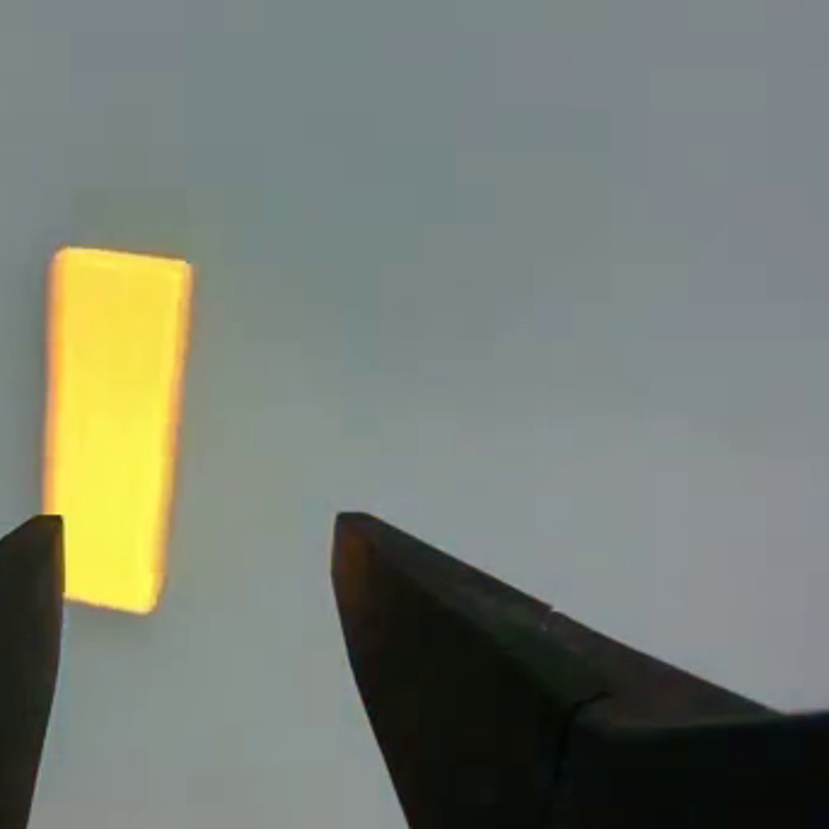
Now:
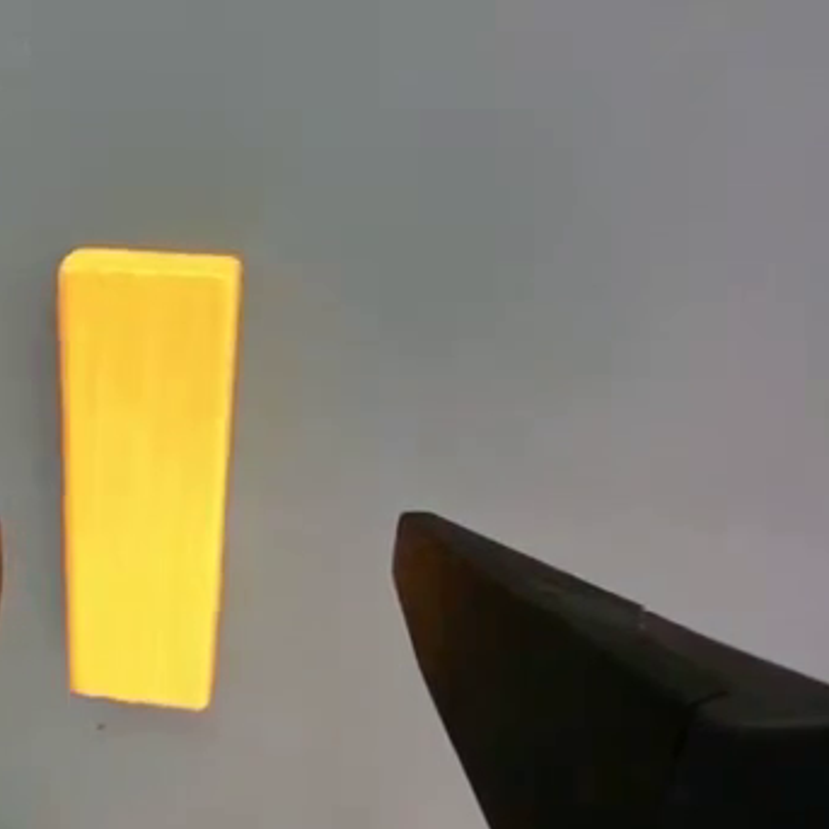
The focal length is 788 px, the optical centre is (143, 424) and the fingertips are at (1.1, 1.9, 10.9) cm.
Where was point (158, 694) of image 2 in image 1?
[116, 600]
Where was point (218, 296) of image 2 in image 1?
[173, 292]
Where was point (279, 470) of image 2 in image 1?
[221, 429]
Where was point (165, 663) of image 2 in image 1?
[121, 576]
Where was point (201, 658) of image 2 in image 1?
[149, 564]
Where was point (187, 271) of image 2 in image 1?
[150, 271]
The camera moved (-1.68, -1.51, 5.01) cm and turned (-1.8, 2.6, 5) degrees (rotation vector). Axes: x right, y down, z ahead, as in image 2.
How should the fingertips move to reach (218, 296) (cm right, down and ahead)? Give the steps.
Same point in image 1: (173, 292)
Lens distortion: small
With the camera's turn undone = (173, 292) rotated by (1.8, -2.6, -5) degrees = (125, 266)
Disparity in x = 125 - 218 = -93 px
Pixels from centre = 125 - 143 = -18 px
Depth = (focal length * move right - pixels from centre * move ahead) / disparity = (788 * (-1.68) - (-18) * 5.01) / (-93) = (-1323.84 - (-90.18)) / (-93) = -1233.66 / (-93) = 13.3 cm
Right of the camera = (x - centre x) * depth / focal length = (218 - 143) * 13.3 / 788 = 1.3 cm
Down from the camera = (y - centre y) * depth / focal length = (296 - 424) * 13.3 / 788 = -2.2 cm
Offset = (right, down, depth) - fingertips = (1.3, -2.2, 13.3) - (1.1, 1.9, 10.9) = (0.2, -4.1, 2.4) cm
Is that point where the fingertips would close? no
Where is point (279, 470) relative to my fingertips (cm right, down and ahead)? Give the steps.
Same point in image 1: (221, 429)
Lens distortion: small
With the camera's turn undone = (221, 429) rotated by (1.8, -2.6, -5) degrees = (184, 399)
Disparity in x = 184 - 279 = -95 px
Pixels from centre = 184 - 143 = 41 px
Depth = (focal length * move right - pixels from centre * move ahead) / disparity = (788 * (-1.68) - 41 * 5.01) / (-95) = (-1323.84 - 205.41) / (-95) = -1529.25 / (-95) = 16.1 cm
Right of the camera = (x - centre x) * depth / focal length = (279 - 143) * 16.1 / 788 = 2.8 cm
Down from the camera = (y - centre y) * depth / focal length = (470 - 424) * 16.1 / 788 = 0.9 cm
Offset = (right, down, depth) - fingertips = (2.8, 0.9, 16.1) - (1.1, 1.9, 10.9) = (1.7, -1.0, 5.2) cm
Is that point where the fingertips would close? no
